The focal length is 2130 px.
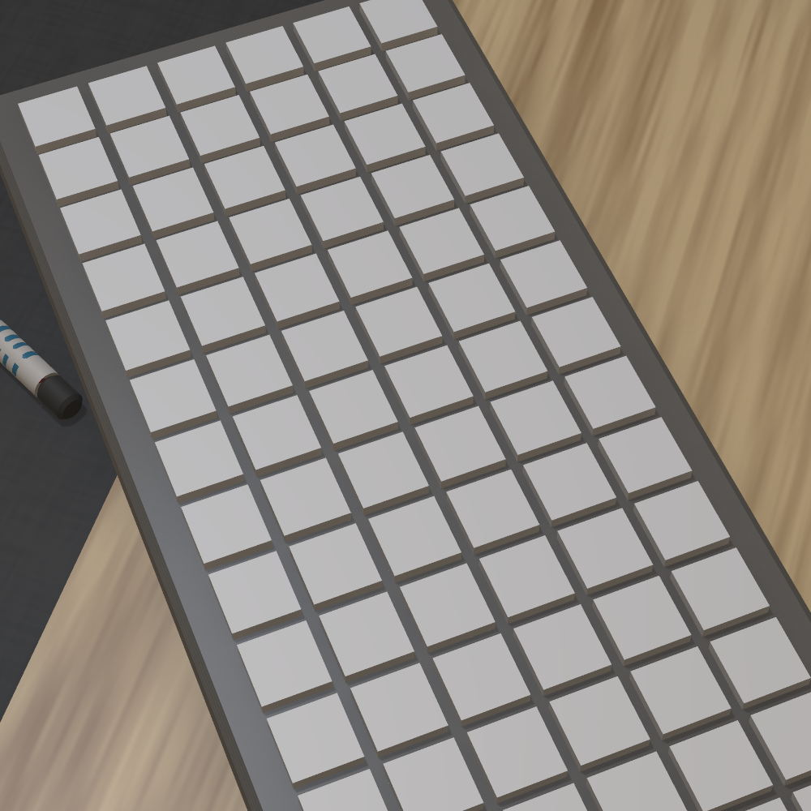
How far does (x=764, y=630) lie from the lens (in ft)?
1.512

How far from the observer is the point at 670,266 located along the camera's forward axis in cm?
54.0

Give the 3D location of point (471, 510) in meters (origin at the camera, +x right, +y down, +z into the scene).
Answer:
(0.015, 0.024, 0.479)

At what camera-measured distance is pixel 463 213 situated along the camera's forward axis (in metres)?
0.532

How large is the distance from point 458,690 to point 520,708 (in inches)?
0.54

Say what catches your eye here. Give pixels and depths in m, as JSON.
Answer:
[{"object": "keyboard", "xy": [402, 433], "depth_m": 0.491}]

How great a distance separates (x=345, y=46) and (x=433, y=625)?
17.5 centimetres

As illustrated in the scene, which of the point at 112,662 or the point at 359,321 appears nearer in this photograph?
the point at 112,662

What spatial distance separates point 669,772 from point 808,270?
15.3cm

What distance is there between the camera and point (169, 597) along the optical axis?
1.551 ft

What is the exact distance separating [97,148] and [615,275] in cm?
13.6

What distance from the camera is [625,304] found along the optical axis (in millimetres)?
516

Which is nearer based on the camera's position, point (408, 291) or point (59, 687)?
point (59, 687)

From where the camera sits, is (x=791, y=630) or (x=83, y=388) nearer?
(x=791, y=630)

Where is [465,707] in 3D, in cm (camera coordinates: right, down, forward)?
(1.3, 6.4, 45.1)

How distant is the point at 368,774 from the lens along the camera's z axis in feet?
1.452

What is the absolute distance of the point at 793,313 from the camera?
531mm

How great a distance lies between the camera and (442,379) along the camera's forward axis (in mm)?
500
